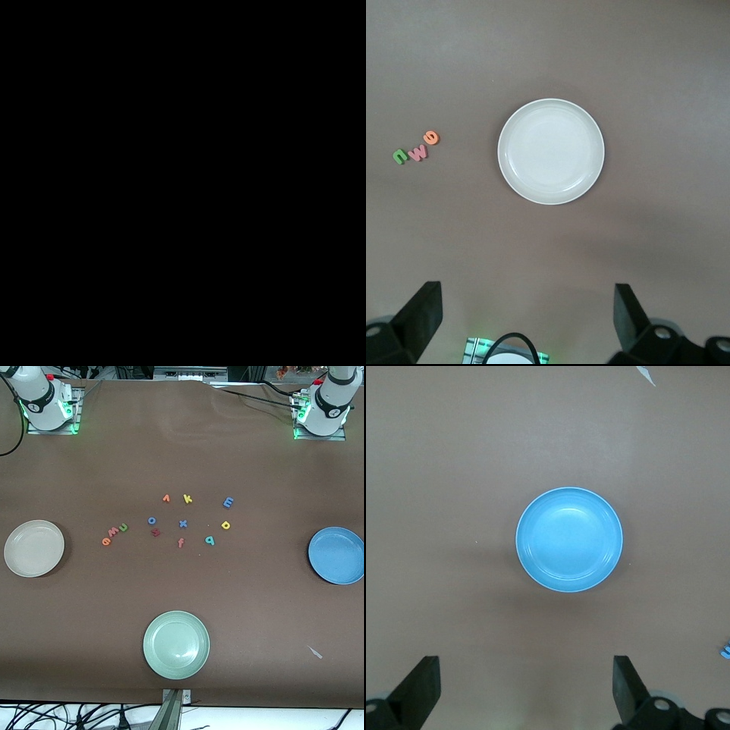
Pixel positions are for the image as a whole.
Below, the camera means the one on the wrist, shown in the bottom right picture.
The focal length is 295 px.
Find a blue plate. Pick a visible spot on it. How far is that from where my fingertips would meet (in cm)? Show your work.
Where the fingertips would meet: pixel (527, 662), depth: about 16.4 cm
Blue plate: pixel (569, 539), depth: about 56.0 cm
Ahead = object depth - fingertip depth = 56.0 - 16.4 = 39.6 cm
Right of the fingertips: about 5.5 cm
Down from the fingertips: about -8.4 cm
Distance = sqrt(ahead^2 + right^2 + down^2) = sqrt(39.6^2 + 5.5^2 + (-8.4)^2) = 40.9 cm
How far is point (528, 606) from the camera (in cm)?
59.7
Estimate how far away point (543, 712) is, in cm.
64.3
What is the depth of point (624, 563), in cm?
57.2
